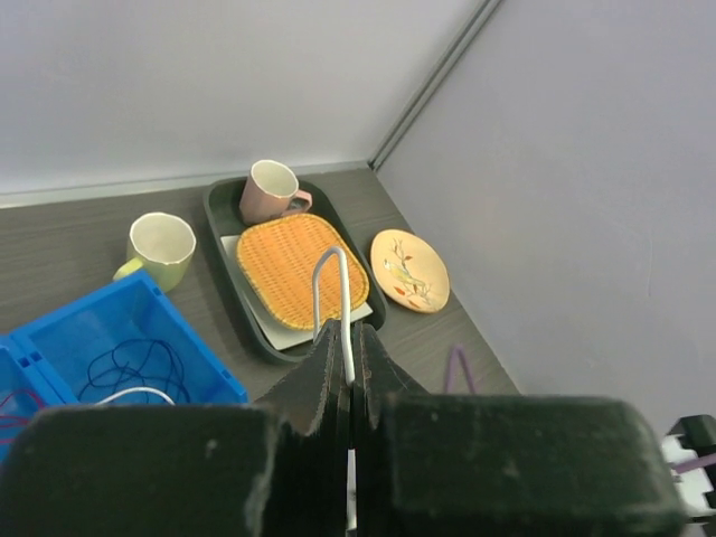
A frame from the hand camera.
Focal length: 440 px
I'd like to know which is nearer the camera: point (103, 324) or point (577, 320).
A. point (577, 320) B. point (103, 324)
B
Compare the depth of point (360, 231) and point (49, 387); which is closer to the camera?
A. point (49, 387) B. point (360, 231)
A
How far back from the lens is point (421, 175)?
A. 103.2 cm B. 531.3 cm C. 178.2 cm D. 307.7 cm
A
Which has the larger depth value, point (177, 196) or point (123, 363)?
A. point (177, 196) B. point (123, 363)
A
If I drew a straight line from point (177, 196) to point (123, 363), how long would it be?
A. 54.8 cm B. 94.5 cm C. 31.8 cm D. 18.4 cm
C
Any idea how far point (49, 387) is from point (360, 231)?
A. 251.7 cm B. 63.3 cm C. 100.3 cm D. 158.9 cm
B
